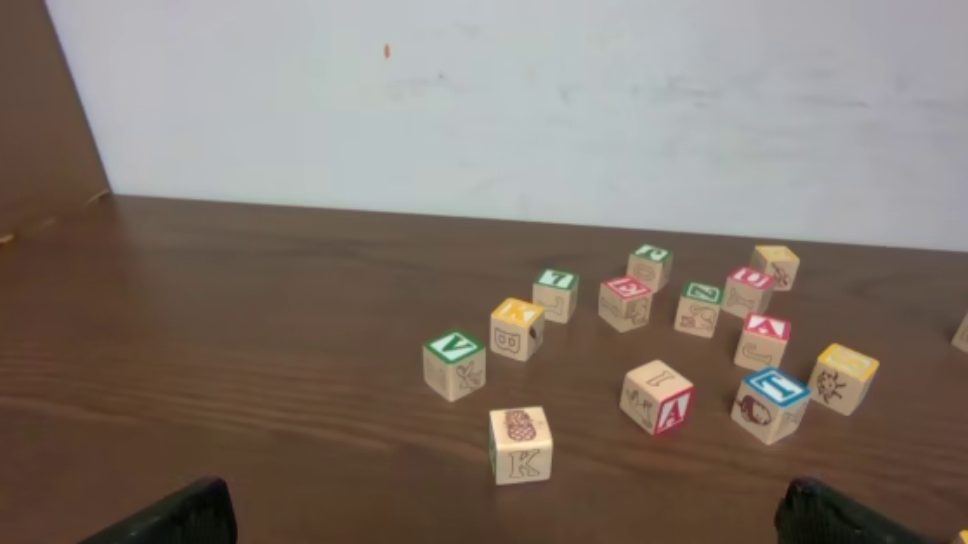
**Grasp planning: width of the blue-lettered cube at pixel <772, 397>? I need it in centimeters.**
around 4.0 cm

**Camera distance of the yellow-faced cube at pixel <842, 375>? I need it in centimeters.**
around 35.4 cm

